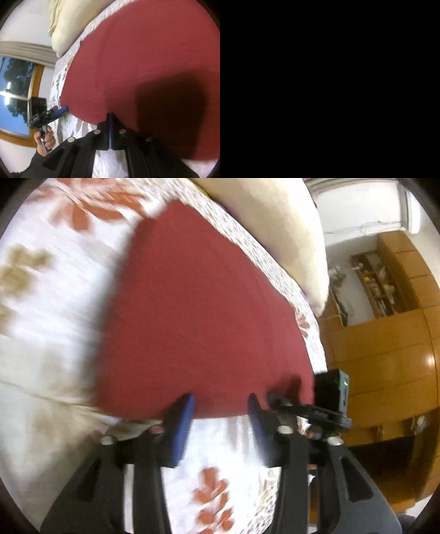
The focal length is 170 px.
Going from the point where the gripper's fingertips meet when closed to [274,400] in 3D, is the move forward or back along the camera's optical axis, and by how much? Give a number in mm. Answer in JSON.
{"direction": "forward", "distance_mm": 119}

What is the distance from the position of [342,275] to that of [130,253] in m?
2.980

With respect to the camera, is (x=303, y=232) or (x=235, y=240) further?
(x=303, y=232)

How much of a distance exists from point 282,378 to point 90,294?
0.301m

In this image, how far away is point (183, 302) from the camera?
153 millimetres

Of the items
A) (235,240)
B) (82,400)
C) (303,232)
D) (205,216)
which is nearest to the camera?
(82,400)

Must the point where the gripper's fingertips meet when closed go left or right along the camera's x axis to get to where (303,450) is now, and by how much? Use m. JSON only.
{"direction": "right", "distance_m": 0.037}

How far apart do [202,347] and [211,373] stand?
2.6 cm

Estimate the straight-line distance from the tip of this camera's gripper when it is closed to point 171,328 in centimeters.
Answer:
7.4

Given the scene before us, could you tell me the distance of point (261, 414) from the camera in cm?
9.4

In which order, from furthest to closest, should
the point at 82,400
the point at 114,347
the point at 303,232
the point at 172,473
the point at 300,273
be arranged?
1. the point at 300,273
2. the point at 303,232
3. the point at 172,473
4. the point at 114,347
5. the point at 82,400

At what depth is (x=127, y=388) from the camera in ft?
0.328

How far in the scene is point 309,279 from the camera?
641mm

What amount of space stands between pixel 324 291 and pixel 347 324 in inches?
46.70

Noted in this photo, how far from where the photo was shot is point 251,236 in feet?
1.419

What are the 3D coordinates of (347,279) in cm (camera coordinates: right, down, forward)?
(199.8, -124.8, 190.4)

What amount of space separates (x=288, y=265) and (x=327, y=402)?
549 mm

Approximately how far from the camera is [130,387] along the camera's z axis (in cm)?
10.2

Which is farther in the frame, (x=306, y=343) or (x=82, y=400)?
(x=306, y=343)

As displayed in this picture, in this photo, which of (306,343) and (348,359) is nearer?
(306,343)

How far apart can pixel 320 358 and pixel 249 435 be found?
0.604m

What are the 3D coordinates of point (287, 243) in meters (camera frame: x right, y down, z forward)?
(0.225, -0.396, 0.446)

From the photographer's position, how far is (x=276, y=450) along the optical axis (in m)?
0.068

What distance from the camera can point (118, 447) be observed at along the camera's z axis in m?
0.062

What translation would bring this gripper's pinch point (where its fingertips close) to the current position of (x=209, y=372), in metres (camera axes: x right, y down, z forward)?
(-0.011, -0.021, 0.030)

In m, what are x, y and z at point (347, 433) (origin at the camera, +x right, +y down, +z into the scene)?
(1.452, 0.871, 1.397)

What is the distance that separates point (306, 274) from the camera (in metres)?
0.609
